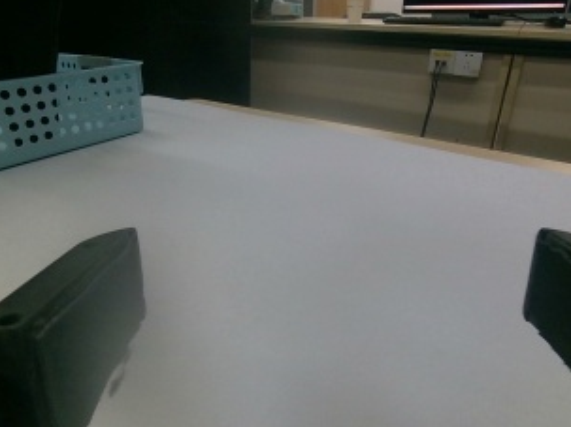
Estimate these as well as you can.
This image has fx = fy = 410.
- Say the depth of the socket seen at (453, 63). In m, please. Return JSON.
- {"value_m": 1.390}
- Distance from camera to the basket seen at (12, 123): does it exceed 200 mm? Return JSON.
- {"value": true}
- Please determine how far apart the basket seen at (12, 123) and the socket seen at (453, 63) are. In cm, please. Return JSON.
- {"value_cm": 136.9}
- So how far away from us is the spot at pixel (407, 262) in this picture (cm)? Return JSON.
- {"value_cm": 26.2}
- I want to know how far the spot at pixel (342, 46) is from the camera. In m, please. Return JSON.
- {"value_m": 1.591}
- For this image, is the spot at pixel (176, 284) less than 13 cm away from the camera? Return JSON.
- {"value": false}
